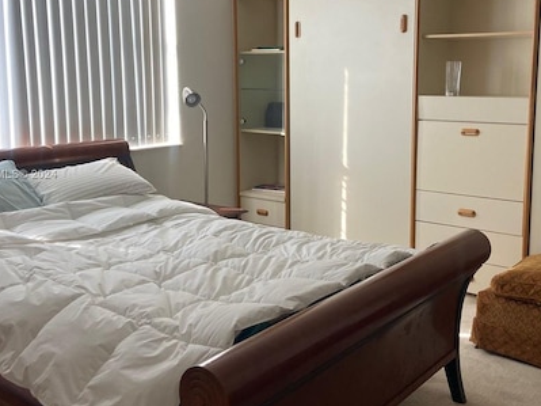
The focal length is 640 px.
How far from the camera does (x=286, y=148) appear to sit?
4.47 meters

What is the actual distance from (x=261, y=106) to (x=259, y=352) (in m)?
3.51

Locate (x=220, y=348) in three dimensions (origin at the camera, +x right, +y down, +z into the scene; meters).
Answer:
(-0.13, 0.37, 1.67)

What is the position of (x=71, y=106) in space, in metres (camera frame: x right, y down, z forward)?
(-1.14, -0.56, 3.74)

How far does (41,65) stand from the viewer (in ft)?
11.7

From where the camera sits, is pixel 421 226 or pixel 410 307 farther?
pixel 421 226

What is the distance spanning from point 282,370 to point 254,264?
89 centimetres

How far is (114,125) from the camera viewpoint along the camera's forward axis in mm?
3990

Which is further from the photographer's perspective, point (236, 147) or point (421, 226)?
point (236, 147)

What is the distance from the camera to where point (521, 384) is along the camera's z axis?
2.71m

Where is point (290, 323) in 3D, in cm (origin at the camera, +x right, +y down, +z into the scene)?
(5, 30, 160)

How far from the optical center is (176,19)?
4235mm

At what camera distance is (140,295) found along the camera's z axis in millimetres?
2049

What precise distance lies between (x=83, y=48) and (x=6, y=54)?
1.53 feet

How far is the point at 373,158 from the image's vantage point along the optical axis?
4032 mm

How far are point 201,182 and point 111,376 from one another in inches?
116

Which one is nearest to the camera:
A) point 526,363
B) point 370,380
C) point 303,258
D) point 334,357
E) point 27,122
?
point 334,357

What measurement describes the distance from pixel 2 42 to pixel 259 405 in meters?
2.70

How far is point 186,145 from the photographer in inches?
172

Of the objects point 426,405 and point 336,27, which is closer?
point 426,405

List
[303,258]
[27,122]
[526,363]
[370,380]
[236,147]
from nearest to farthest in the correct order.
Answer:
[370,380], [303,258], [526,363], [27,122], [236,147]

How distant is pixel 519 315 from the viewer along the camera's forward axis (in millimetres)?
2878

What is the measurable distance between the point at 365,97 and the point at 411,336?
83.1 inches
